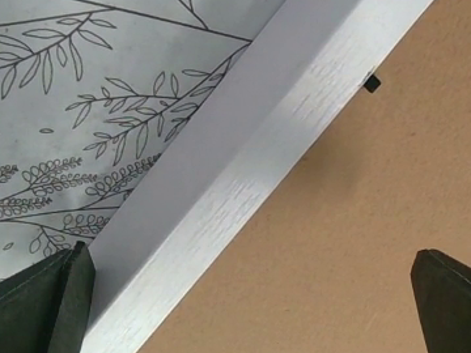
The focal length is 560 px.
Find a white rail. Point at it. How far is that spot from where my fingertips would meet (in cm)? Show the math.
Where the fingertips would meet: at (252, 256), depth ≈ 14.9 cm
White rail: at (279, 114), depth ≈ 14.1 cm
Ahead = object depth − fingertip depth = 14.1 − 14.9 = -0.8 cm
Right of the fingertips ≈ 0.7 cm
Down from the fingertips ≈ -3.6 cm
Straight-line distance = √(ahead² + right² + down²) = √((-0.8)² + 0.7² + (-3.6)²) = 3.8 cm
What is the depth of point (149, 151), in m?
0.154
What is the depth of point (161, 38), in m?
0.140
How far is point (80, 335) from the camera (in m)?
0.140
